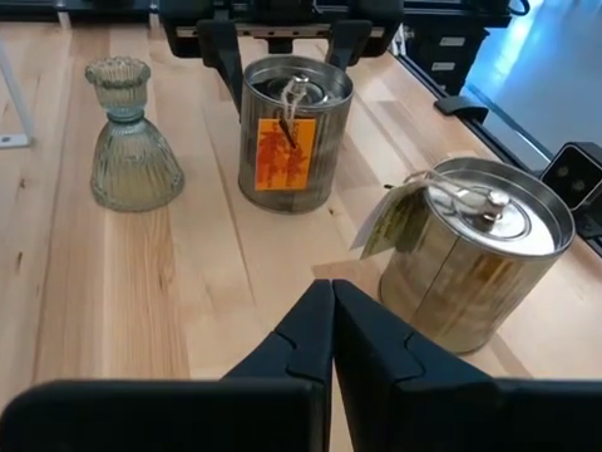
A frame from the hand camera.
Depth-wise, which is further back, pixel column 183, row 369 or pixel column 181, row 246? pixel column 181, row 246
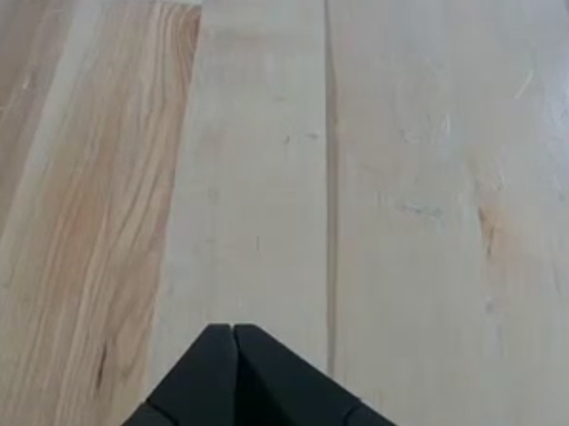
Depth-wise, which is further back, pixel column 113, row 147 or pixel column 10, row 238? pixel column 113, row 147
